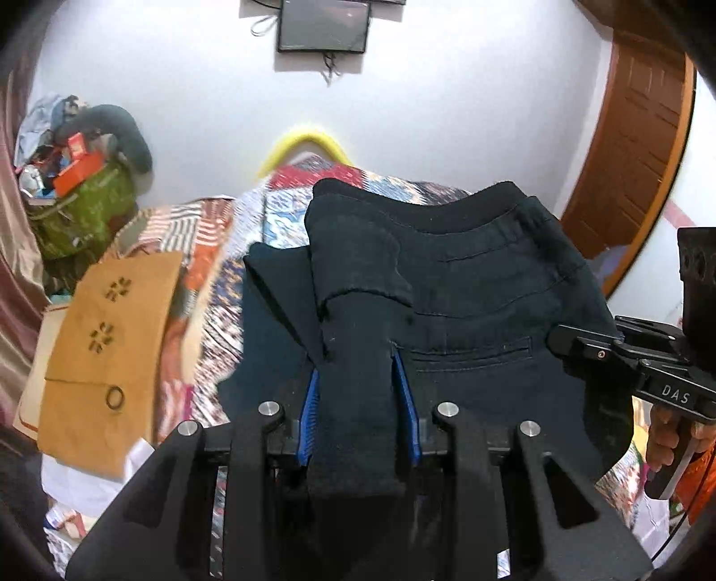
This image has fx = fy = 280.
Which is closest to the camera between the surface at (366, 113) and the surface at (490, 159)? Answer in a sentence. Between the surface at (490, 159) and the surface at (366, 113), the nearer to the camera turns out to be the surface at (366, 113).
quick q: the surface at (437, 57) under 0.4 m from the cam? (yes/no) No
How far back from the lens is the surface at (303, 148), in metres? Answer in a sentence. Measured from the camera, the surface at (303, 148) is 1.25 m away.
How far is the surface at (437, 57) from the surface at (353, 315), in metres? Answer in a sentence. The vector from the surface at (437, 57) to the surface at (353, 315) has a length of 1.55 m.
